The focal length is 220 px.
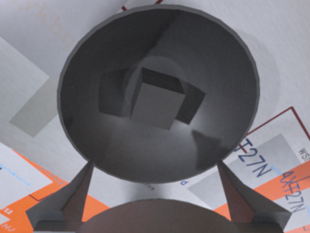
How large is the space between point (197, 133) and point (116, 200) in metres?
0.201

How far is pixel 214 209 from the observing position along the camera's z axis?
0.405 meters

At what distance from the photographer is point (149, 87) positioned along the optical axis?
21.3 centimetres

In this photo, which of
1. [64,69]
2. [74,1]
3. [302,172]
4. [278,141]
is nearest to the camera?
[64,69]

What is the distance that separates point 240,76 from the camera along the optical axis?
214 millimetres

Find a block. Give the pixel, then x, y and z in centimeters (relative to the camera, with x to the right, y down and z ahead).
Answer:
[156,99], at (0.2, -1.7, 22.0)

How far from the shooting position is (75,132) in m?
0.223

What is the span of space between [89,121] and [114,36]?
9.7 centimetres

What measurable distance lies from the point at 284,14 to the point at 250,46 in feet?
0.138

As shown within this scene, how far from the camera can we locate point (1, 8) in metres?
0.212

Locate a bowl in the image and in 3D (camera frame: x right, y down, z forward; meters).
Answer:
(169, 51), at (0.016, -0.071, 0.239)

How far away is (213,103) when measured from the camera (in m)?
0.258

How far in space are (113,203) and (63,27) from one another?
0.289 m

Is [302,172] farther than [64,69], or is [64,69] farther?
[302,172]

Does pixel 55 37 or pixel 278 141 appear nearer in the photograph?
pixel 55 37

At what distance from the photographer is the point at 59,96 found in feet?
0.625

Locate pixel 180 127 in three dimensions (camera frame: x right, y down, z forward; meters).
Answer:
(0.034, 0.015, 0.283)

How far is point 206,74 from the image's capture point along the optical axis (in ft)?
0.809

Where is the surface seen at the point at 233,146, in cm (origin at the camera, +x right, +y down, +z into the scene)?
(8.6, 3.2, 23.6)
